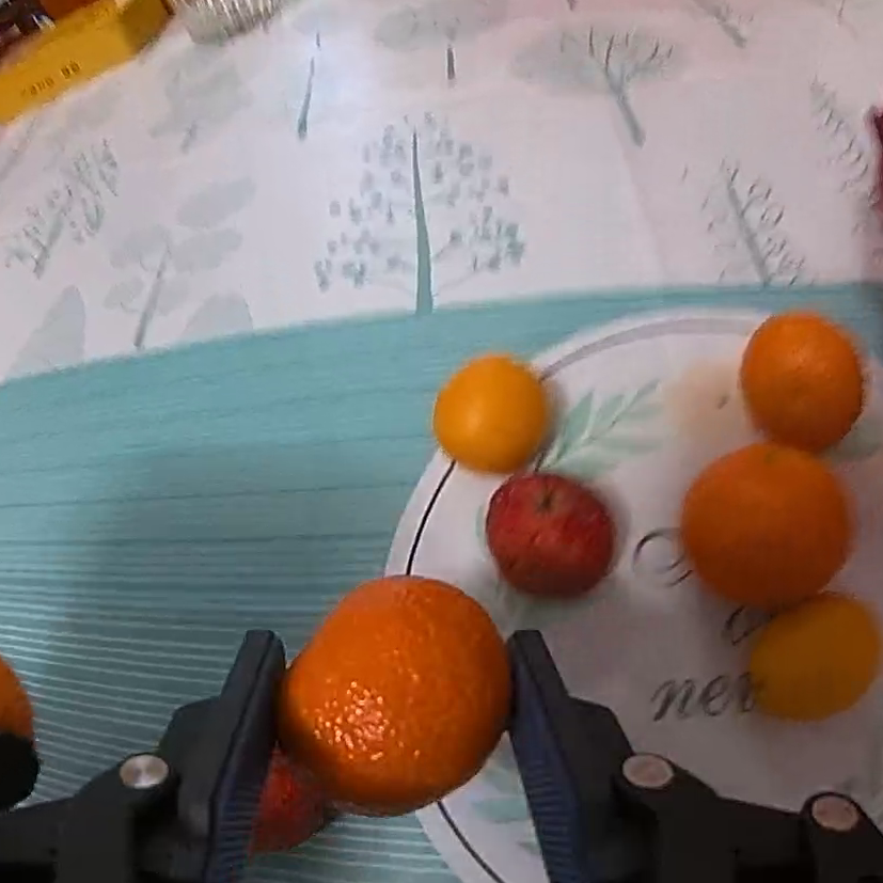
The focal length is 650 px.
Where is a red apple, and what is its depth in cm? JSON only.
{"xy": [547, 524], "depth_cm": 15.9}
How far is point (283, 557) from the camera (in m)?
0.21
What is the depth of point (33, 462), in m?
0.26
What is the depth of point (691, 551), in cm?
15.1
